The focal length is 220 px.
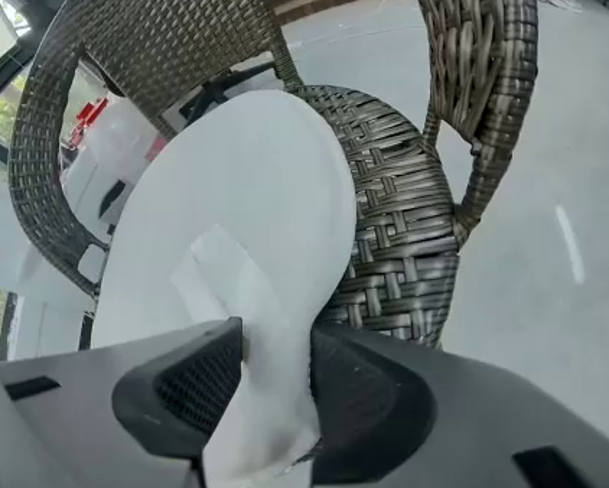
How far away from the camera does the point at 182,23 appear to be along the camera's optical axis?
0.172 meters

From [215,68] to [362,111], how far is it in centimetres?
22.5

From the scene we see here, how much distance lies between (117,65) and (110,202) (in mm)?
934

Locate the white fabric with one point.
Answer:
[240,204]

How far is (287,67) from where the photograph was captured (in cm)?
23.7

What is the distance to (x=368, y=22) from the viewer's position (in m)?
0.881

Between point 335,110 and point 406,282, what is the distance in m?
0.176

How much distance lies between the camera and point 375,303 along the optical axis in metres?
0.125

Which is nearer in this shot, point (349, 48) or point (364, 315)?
point (364, 315)

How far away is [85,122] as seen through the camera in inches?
17.94

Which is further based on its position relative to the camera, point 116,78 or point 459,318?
point 459,318

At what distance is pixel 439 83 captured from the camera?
105 mm

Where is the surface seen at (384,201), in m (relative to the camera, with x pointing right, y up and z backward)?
(0.056, 0.028, -0.146)

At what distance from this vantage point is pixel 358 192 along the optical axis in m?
0.156

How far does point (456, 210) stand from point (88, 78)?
2109mm

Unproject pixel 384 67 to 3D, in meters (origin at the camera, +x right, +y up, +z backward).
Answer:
(0.365, 0.729, -0.730)

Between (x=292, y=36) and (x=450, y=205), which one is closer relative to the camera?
(x=450, y=205)

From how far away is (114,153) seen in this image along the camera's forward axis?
555 millimetres
